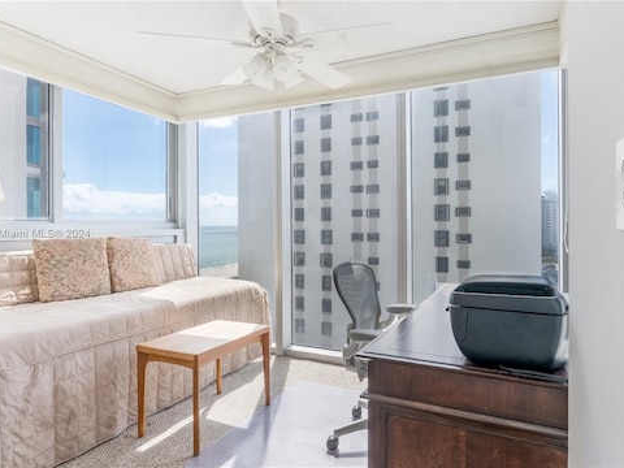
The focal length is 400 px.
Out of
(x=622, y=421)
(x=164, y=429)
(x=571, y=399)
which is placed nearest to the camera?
(x=622, y=421)

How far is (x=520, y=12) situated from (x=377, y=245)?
6.48 ft

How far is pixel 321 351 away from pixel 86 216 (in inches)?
97.4

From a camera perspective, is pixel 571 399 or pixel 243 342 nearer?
pixel 571 399

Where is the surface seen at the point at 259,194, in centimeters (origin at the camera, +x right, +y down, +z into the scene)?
(-52, -40, 403)

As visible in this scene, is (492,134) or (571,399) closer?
(571,399)

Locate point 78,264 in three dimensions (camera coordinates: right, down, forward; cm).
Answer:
(-176, 23, 313)

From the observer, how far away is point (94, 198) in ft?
12.5

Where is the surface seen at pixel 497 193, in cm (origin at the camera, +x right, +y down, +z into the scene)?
(143, -31, 294)

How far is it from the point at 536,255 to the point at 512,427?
222 cm

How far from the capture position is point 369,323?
2579mm

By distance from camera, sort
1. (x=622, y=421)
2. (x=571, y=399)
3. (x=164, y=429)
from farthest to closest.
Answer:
(x=164, y=429) → (x=571, y=399) → (x=622, y=421)

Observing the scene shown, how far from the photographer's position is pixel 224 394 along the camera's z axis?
9.66 feet

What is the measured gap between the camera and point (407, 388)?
3.67ft

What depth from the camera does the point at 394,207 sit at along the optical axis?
3352 mm

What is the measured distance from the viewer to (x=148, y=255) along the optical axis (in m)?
3.72

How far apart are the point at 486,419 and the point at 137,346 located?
79.7 inches

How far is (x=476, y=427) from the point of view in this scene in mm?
1028

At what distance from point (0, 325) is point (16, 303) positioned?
0.75 metres

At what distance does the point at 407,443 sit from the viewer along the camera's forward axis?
3.65 ft

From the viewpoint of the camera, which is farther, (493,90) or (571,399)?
(493,90)

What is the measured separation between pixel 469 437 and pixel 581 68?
93 cm

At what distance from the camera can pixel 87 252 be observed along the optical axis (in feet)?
10.6
